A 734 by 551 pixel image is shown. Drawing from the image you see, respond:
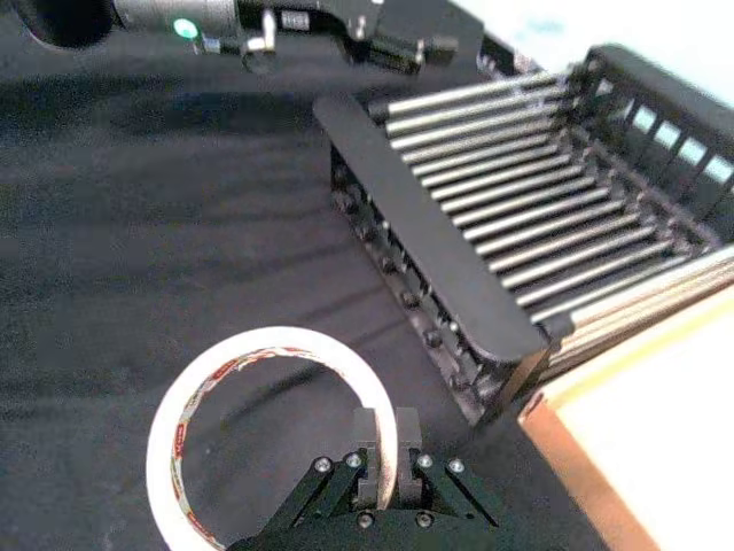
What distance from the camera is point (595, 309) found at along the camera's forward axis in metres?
0.210

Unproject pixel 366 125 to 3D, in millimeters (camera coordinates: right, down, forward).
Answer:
(-2, -100, 288)

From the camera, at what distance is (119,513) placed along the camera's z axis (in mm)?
222

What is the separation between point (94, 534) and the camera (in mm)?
216

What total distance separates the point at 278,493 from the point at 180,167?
293mm

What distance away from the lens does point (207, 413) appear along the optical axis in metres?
0.255

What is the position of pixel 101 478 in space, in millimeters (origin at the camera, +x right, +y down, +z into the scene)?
(-139, 101, 231)

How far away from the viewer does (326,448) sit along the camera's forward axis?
0.803 ft

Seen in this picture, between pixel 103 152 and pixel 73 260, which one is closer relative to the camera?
pixel 73 260

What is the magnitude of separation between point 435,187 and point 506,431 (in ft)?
0.671

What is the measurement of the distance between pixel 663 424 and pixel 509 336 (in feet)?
0.463

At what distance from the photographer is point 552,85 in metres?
0.376

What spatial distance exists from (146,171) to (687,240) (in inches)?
17.34

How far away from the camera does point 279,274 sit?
322 mm

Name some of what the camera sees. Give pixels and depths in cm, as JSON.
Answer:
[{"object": "white tape", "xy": [173, 402], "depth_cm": 17.8}]

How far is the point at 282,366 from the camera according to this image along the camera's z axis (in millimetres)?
275

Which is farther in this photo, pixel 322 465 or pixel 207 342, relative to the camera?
pixel 207 342

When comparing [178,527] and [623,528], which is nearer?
[178,527]
